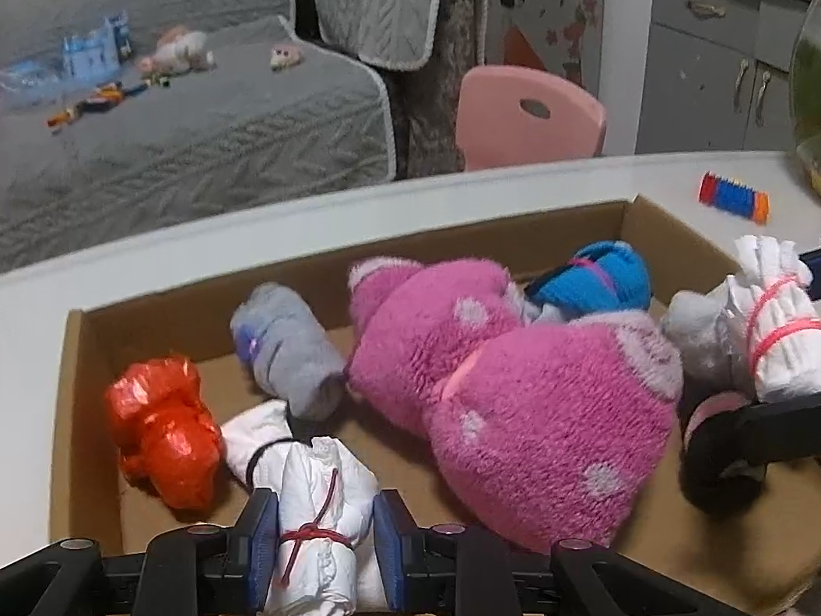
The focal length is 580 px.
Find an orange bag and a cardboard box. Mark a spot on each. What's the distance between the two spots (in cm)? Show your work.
Orange bag: at (169, 440), depth ≈ 20.2 cm
Cardboard box: at (757, 560), depth ≈ 17.6 cm
Gap across the image ≈ 23.2 cm
Depth gap = 20.2 - 17.6 = 2.6 cm
Distance = √(gap across the image² + depth gap²) = √(23.2² + 2.6²) = 23.3 cm
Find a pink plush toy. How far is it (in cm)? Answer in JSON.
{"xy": [545, 423], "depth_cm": 16.5}
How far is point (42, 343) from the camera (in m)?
0.318
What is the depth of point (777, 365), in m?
0.124
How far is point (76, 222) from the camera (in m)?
0.933
